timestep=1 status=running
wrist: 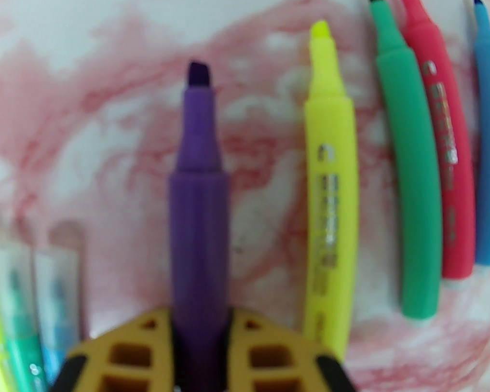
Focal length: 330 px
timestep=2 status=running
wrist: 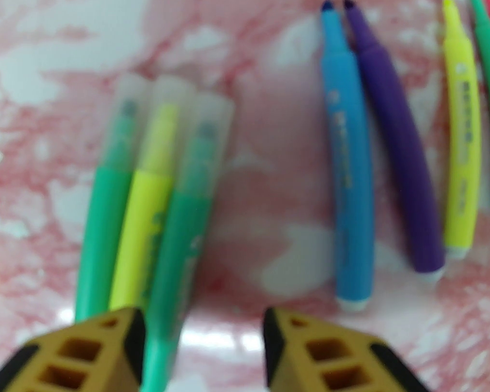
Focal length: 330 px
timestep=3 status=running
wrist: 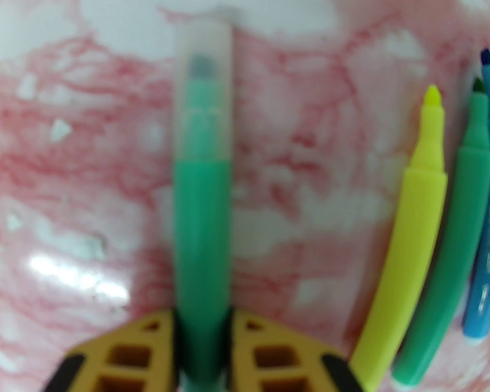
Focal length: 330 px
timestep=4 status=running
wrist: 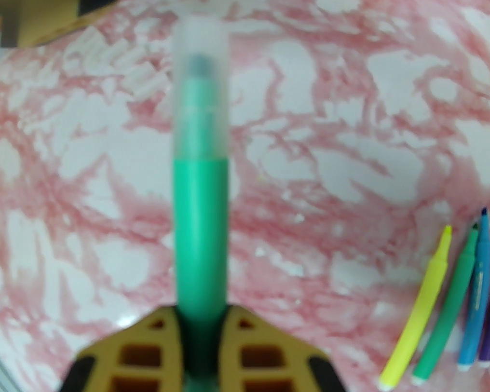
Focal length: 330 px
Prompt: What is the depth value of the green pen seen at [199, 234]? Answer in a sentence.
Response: Seen from the camera, the green pen seen at [199, 234] lies at a depth of 3.1 inches.

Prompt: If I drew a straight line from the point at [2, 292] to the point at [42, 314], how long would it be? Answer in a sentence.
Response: In the real scene, the point at [2, 292] and the point at [42, 314] are separated by 3.0 inches, point to point.

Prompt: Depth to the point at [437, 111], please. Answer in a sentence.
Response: Along the camera's viewing axis, the point at [437, 111] is 8.7 inches out.

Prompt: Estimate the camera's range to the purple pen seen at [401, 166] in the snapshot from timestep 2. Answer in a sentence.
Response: Relative to the camera, the purple pen seen at [401, 166] in the snapshot from timestep 2 sits at a depth of 4.4 inches.

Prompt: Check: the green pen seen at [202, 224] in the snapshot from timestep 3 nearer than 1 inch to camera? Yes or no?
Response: no

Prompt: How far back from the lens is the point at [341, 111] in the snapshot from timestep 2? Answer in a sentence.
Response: The image puts the point at [341, 111] in the snapshot from timestep 2 at a depth of 4.3 inches.

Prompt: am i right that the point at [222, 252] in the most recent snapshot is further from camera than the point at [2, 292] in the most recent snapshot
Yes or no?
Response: no

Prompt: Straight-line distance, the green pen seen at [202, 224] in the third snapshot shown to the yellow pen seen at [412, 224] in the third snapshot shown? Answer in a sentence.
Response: A string stretched from the green pen seen at [202, 224] in the third snapshot shown to the yellow pen seen at [412, 224] in the third snapshot shown would measure 2.4 inches.

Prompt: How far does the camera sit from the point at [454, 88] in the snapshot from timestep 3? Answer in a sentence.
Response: The point at [454, 88] in the snapshot from timestep 3 appears at a camera distance of 3.6 inches.

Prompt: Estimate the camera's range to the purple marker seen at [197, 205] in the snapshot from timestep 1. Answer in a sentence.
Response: Along the camera's viewing axis, the purple marker seen at [197, 205] in the snapshot from timestep 1 is 2.7 inches out.

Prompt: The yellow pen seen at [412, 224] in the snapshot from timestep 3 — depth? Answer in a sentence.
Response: Looking through the camera, the yellow pen seen at [412, 224] in the snapshot from timestep 3 is about 3.4 inches away.

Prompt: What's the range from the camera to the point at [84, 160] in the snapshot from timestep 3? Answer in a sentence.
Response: The distance from the camera to the point at [84, 160] in the snapshot from timestep 3 is 3.3 inches.

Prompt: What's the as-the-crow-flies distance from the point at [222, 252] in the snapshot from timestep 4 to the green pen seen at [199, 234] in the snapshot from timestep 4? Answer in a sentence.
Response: As the crow flies, the point at [222, 252] in the snapshot from timestep 4 to the green pen seen at [199, 234] in the snapshot from timestep 4 is 0.3 inches.

